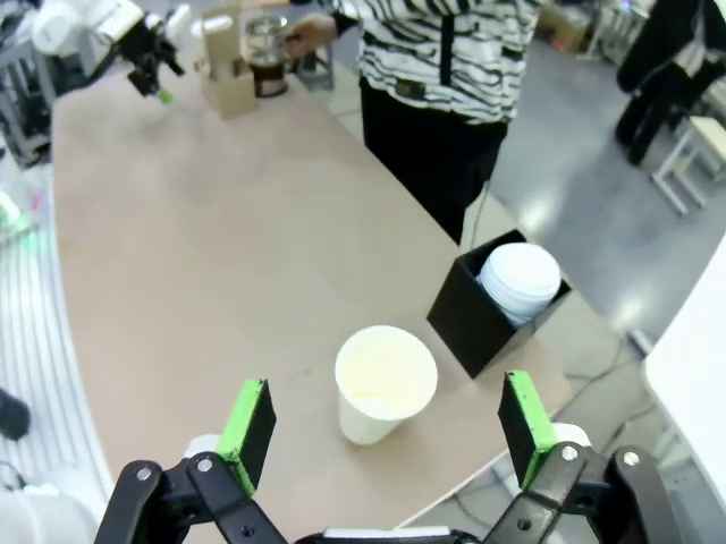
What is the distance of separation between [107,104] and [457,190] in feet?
2.825

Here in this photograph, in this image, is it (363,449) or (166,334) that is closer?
(363,449)

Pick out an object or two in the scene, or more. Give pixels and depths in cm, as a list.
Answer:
- dark drink (269,77): 82.0 cm
- white paper cup (386,385): 42.9 cm

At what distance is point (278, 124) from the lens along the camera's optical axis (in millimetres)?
796

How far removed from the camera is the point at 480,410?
0.507m

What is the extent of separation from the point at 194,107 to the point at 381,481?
82.0 centimetres

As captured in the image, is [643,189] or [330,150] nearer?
[330,150]

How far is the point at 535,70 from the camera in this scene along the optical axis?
10.674ft

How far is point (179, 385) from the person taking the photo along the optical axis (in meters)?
0.478

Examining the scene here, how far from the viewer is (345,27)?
821 mm

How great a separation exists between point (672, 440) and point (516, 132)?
2.113 meters

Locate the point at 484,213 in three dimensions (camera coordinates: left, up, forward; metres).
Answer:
(-0.619, 0.343, 2.028)

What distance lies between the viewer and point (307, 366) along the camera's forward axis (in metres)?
0.517

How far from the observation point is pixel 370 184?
2.357ft

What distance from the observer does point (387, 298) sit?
58.9 cm

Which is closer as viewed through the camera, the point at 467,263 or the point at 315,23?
the point at 467,263

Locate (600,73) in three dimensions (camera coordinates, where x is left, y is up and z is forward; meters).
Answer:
(-2.623, 2.300, 3.629)

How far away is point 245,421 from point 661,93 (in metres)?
3.332
